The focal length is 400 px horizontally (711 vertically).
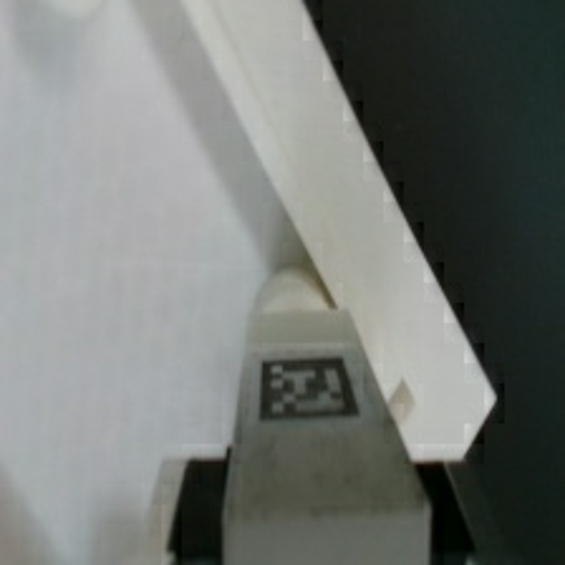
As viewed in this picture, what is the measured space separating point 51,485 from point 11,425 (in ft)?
0.07

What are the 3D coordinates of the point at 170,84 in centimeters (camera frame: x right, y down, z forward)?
(-4.4, -4.1, 15.1)

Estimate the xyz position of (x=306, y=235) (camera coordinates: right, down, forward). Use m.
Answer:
(0.007, -0.008, 0.133)

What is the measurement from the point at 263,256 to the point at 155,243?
4.2 cm

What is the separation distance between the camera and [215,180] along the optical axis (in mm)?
154

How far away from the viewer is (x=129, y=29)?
14.8cm

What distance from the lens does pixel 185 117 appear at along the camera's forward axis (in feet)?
0.50

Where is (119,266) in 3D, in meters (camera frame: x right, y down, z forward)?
(-0.065, -0.003, 0.157)

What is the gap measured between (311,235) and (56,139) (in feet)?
0.33

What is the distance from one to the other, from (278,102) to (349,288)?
1.65 inches

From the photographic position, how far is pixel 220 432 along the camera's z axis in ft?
0.54

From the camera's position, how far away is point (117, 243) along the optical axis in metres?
0.16

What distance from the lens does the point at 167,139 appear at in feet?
0.50

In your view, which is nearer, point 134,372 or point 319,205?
point 319,205

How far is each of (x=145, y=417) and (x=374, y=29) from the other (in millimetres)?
125

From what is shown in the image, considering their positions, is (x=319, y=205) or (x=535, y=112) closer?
(x=319, y=205)

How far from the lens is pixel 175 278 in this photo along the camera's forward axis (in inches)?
6.21

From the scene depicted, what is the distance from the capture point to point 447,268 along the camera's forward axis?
0.526 ft

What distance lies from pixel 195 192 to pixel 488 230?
0.380 feet

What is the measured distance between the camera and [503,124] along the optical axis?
0.15 m
